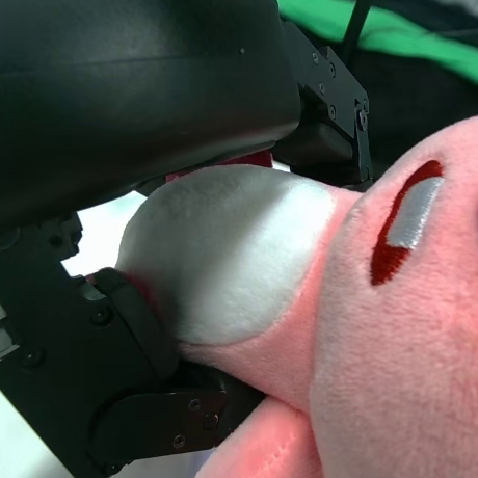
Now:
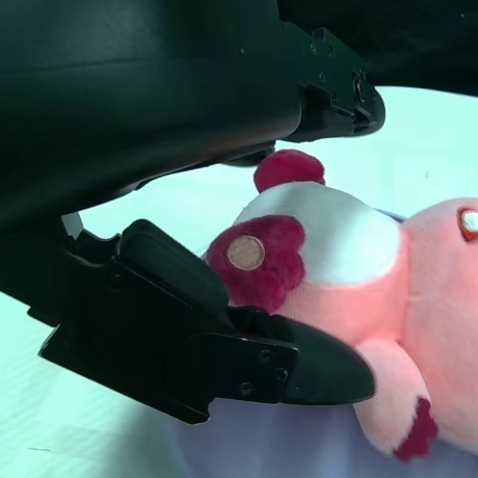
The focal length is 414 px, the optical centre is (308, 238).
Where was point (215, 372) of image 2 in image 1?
on the gripper
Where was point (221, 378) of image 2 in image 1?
on the gripper
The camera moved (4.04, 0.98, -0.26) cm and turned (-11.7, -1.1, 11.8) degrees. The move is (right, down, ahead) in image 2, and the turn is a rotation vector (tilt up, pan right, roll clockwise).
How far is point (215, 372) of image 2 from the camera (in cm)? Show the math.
In image 1: it moves with the camera, so can't triangulate
Estimated depth ≈ 9.6 cm
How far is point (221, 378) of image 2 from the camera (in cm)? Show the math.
In image 1: it moves with the camera, so can't triangulate
Estimated depth ≈ 9.7 cm
